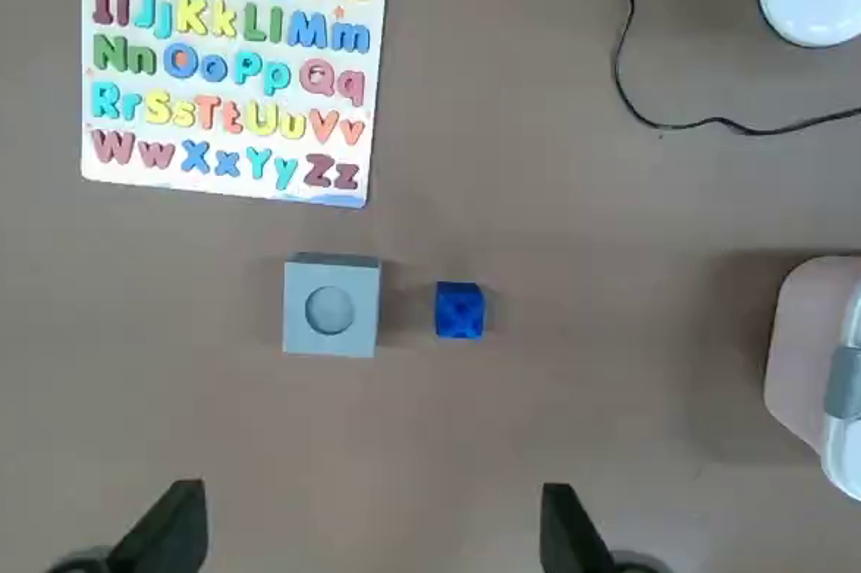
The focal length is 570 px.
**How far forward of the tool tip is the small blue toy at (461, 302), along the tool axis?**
Roughly 16.0 inches.

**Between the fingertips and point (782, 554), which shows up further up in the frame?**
The fingertips are further up in the frame.

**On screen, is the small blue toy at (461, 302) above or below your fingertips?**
The small blue toy at (461, 302) appears above the fingertips in the photo.

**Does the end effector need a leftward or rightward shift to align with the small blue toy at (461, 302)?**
That's right.

